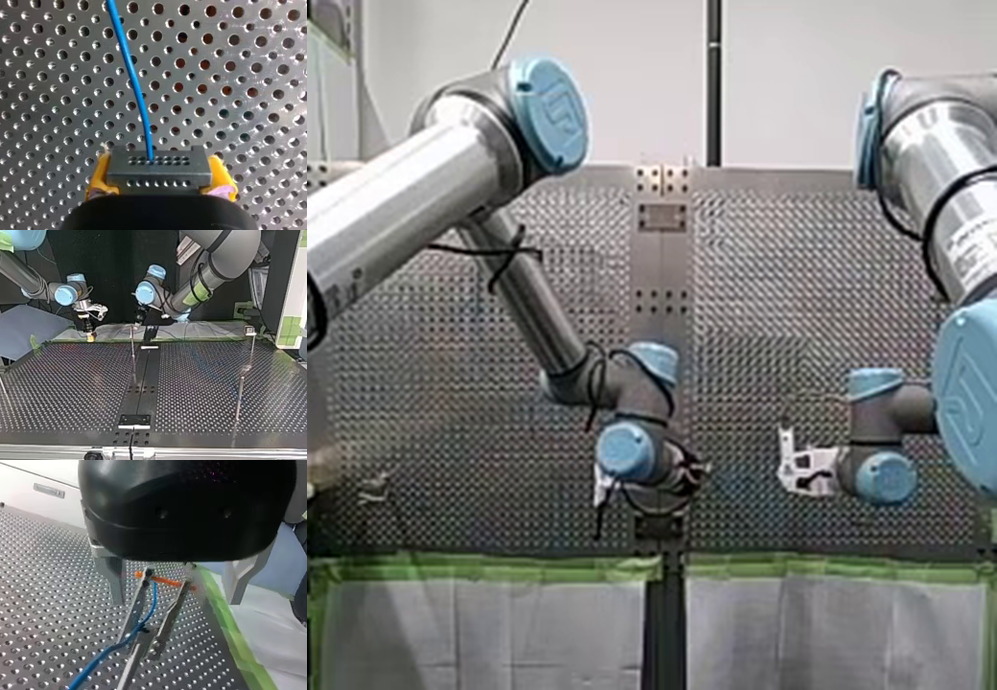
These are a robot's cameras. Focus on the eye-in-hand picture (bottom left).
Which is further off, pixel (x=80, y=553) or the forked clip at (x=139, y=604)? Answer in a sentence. Between pixel (x=80, y=553) and the forked clip at (x=139, y=604), the more distant from the lens is pixel (x=80, y=553).
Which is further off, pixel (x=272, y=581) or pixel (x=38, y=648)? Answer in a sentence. Between pixel (x=272, y=581) and pixel (x=38, y=648), the more distant from the lens is pixel (x=272, y=581).
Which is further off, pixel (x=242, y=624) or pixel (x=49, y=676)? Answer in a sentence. Between pixel (x=242, y=624) and pixel (x=49, y=676), the more distant from the lens is pixel (x=242, y=624).
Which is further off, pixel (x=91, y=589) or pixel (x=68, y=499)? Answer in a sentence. Between pixel (x=91, y=589) and pixel (x=68, y=499), the more distant from the lens is pixel (x=68, y=499).
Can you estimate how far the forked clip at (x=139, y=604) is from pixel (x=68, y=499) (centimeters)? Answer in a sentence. distance from pixel (x=68, y=499) to the forked clip at (x=139, y=604) is roughly 110.0 centimetres
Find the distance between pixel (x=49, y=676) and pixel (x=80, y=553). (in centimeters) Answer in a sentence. The distance separating pixel (x=49, y=676) and pixel (x=80, y=553) is roughly 36.8 centimetres.
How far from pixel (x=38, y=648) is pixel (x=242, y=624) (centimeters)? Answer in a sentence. The actual distance between pixel (x=242, y=624) and pixel (x=38, y=648) is close to 39.7 centimetres.
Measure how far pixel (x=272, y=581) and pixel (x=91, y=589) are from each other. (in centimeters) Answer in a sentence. As the crow flies, pixel (x=272, y=581) to pixel (x=91, y=589) is 71.3 centimetres.
